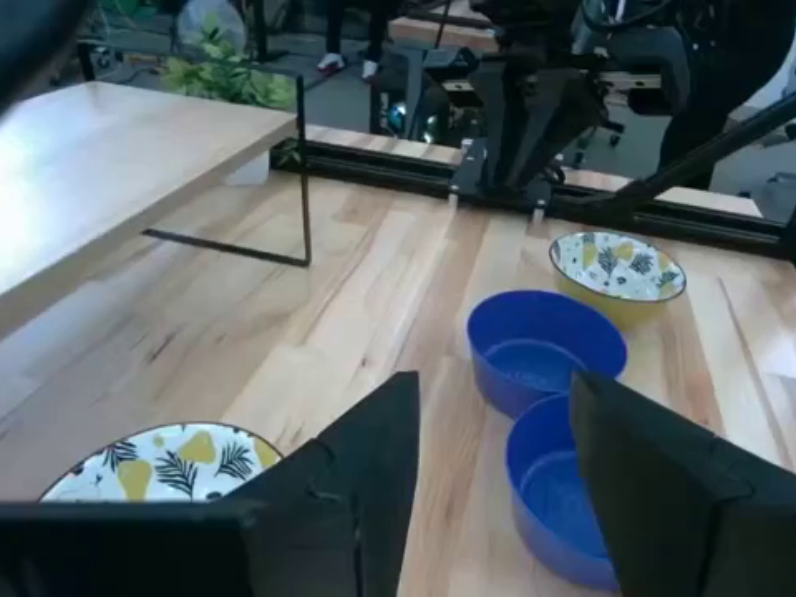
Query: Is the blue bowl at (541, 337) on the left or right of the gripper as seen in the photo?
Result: right
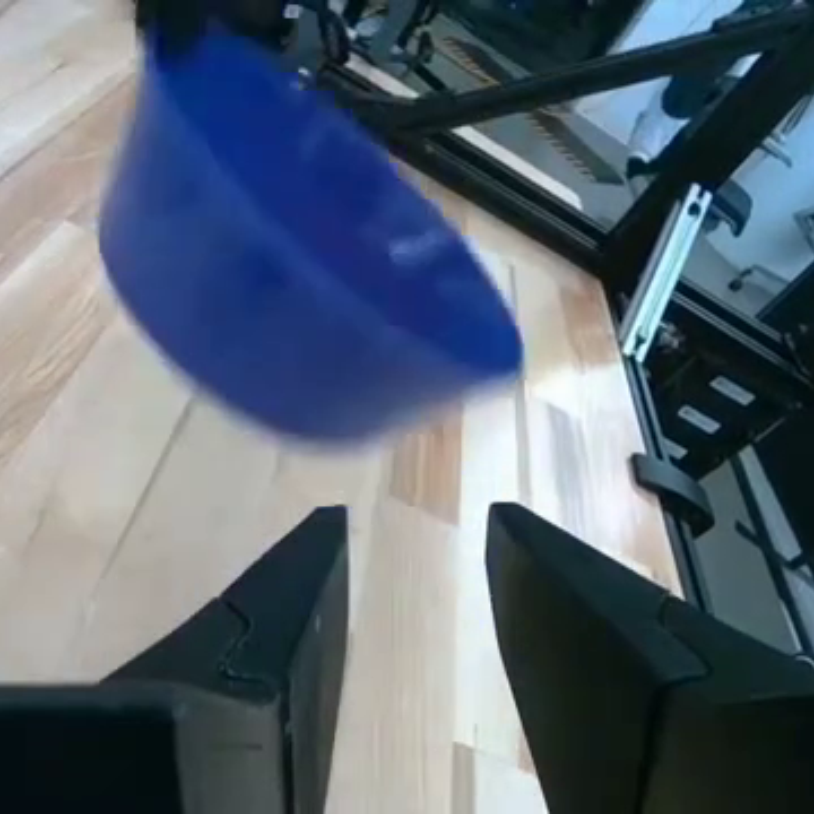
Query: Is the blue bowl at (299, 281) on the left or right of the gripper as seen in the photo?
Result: left
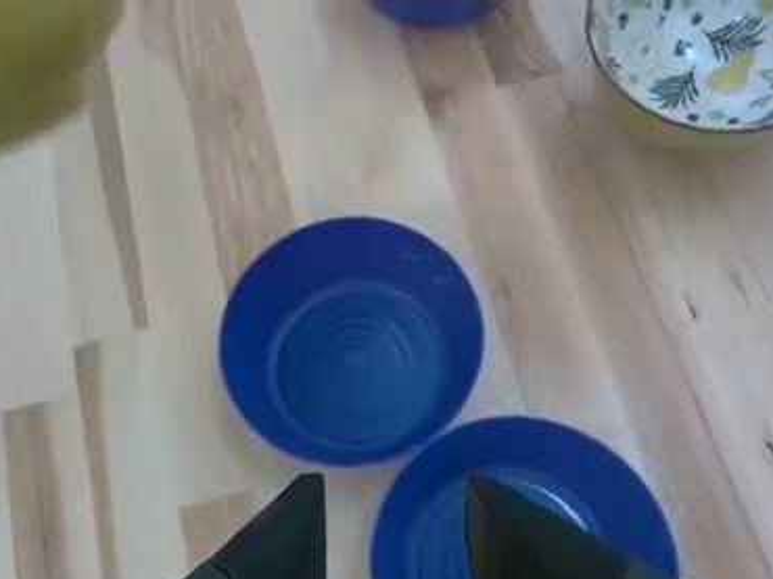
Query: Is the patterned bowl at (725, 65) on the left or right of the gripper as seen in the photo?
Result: right
